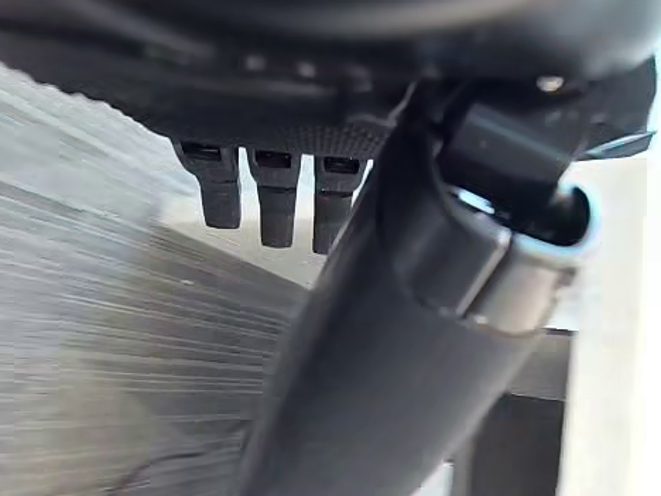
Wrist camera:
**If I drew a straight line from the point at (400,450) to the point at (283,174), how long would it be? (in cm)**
9.5 cm

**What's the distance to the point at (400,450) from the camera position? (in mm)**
61 mm

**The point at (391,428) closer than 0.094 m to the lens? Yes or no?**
Yes

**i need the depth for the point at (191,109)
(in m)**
0.065 m

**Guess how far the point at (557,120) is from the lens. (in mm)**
51 mm

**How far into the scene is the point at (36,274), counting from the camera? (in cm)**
67.4 cm

